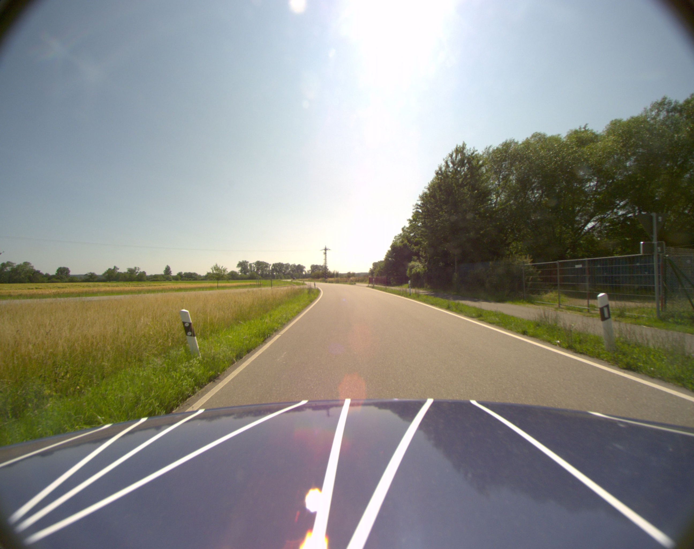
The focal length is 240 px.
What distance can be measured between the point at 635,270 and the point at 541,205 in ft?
27.3

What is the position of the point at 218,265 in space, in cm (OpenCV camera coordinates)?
(-2144, -198, 4034)

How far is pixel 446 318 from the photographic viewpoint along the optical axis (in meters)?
8.95

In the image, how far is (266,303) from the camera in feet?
39.9

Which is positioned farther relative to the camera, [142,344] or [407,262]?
[407,262]

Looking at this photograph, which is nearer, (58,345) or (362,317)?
(58,345)

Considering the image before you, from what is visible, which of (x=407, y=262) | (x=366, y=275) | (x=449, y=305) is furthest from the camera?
(x=366, y=275)

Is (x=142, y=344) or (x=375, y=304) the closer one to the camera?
(x=142, y=344)

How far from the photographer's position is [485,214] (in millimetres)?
18938

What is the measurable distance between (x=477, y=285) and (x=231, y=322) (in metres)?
16.6

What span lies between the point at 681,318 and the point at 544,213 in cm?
1590

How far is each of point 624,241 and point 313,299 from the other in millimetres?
30087

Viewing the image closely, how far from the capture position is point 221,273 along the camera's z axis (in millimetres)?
40292

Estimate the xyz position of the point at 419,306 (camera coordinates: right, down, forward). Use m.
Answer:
(3.58, 1.46, 12.18)

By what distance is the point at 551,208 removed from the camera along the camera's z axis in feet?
67.8

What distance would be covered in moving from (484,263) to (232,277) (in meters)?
38.1

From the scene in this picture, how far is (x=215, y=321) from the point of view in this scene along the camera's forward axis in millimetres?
7687

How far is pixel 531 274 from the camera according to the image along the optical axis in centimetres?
1540

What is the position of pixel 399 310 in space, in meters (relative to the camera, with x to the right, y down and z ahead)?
(2.34, 1.52, 11.06)

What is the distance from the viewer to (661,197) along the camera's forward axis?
2054cm

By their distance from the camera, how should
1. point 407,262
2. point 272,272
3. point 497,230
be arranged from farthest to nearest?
point 272,272 > point 407,262 > point 497,230

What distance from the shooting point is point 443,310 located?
1079cm

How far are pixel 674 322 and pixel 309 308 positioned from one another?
490 inches
